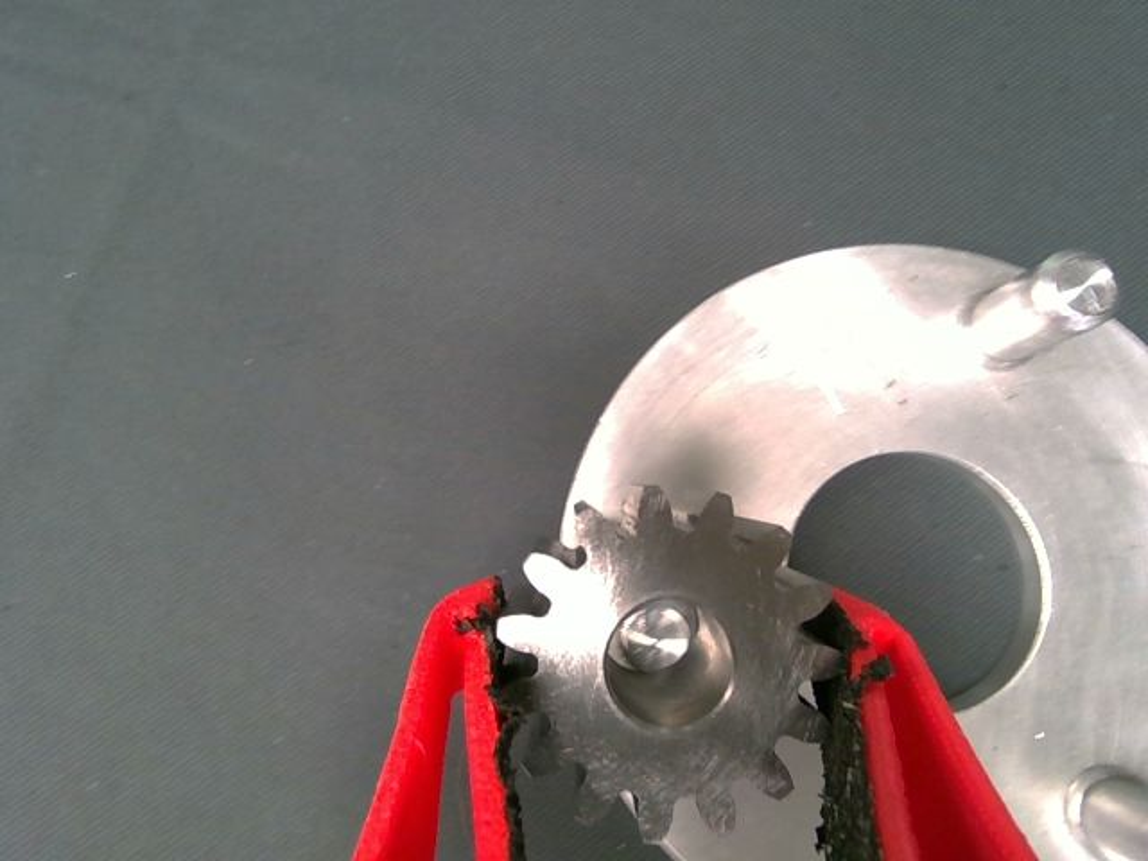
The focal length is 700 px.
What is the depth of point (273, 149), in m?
0.147
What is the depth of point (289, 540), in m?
0.135
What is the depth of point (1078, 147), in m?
0.150
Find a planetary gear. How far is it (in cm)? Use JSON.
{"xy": [673, 673], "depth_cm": 8.4}
